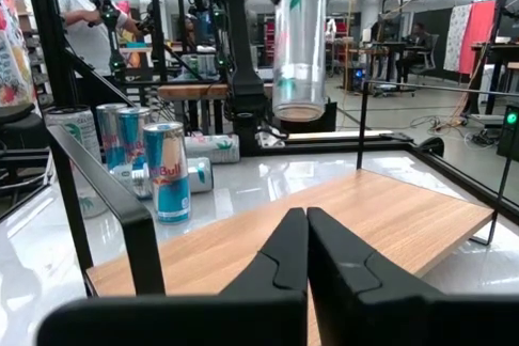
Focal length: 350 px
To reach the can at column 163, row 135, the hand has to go left.
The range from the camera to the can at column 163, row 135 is 454 mm.
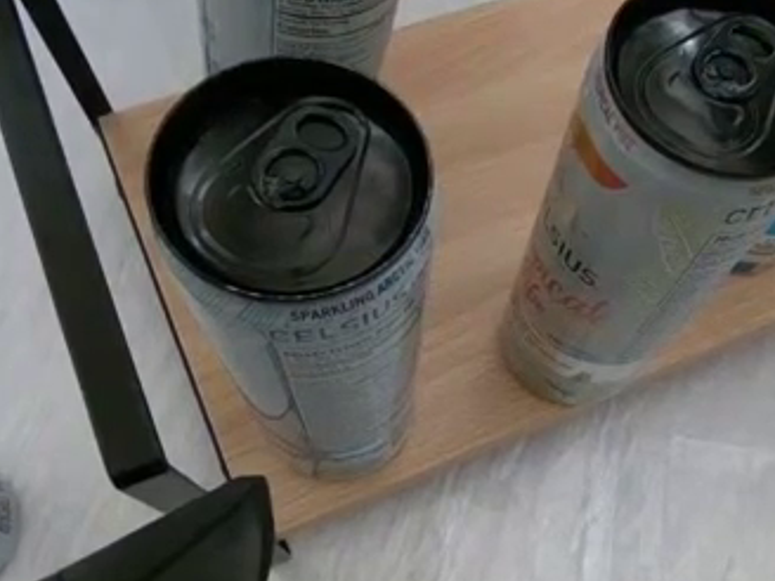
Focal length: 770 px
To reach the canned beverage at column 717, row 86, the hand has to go right.
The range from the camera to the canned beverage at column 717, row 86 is 167 mm.
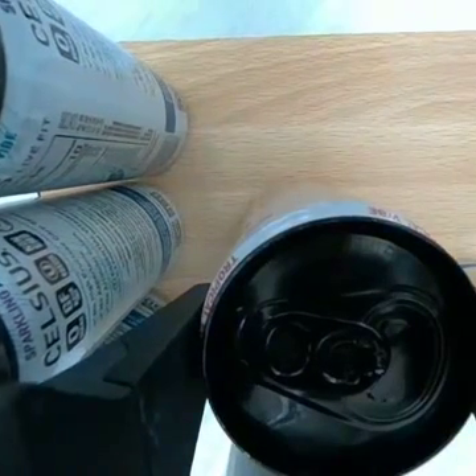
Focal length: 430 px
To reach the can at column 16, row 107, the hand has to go left.
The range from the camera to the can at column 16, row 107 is 80 mm.
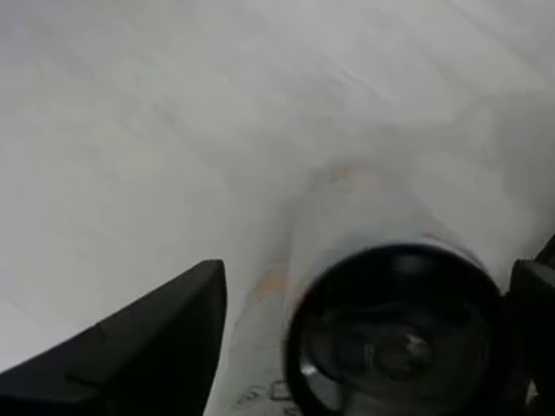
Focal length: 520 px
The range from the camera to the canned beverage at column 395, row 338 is 121 mm.
